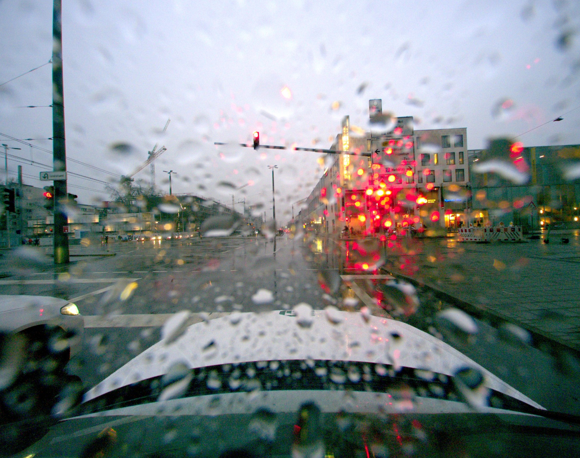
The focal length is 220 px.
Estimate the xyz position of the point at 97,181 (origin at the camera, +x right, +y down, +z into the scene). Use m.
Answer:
(-9.88, -2.30, 10.92)

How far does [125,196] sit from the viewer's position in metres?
73.8

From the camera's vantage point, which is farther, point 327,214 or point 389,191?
point 327,214

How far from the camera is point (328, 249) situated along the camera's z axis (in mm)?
56275

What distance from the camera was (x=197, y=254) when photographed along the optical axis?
1304 cm

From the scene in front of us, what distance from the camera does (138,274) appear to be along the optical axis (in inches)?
292

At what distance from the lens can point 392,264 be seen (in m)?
8.54

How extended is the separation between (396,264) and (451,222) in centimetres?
4956

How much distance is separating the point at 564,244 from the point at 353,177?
11.8 metres

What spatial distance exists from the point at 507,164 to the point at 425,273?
60616 mm

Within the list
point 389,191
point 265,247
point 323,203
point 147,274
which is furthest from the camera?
point 323,203

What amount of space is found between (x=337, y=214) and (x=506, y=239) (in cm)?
3566

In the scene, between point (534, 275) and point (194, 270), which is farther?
point (194, 270)

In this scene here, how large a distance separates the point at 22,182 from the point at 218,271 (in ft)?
32.9

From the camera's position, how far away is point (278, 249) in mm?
15442

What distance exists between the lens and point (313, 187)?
5609cm

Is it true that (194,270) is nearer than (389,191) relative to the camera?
Yes

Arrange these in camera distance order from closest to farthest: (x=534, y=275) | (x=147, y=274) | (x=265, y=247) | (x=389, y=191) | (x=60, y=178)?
(x=534, y=275), (x=147, y=274), (x=60, y=178), (x=265, y=247), (x=389, y=191)

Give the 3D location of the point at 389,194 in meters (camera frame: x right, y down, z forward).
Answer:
(19.90, -6.74, 45.07)

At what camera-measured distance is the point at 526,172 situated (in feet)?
155

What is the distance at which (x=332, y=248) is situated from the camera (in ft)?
184

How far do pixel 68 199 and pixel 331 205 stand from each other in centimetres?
4864

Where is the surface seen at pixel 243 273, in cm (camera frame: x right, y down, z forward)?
(-172, 153, 739)
